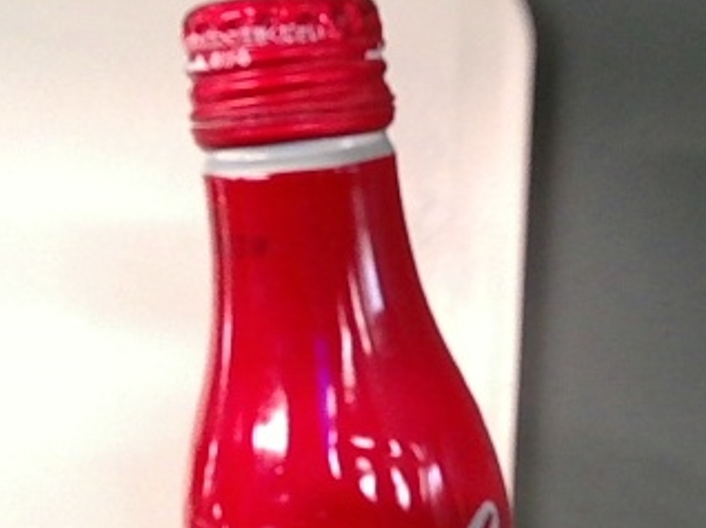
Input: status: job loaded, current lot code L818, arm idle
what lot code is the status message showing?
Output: the current lot code is L818.
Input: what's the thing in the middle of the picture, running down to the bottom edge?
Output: a shiny bottle with a screw cap
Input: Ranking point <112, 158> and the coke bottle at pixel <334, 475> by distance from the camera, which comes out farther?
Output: point <112, 158>
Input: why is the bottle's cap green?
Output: it's not green, the cap is red
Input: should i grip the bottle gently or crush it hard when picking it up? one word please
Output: gently
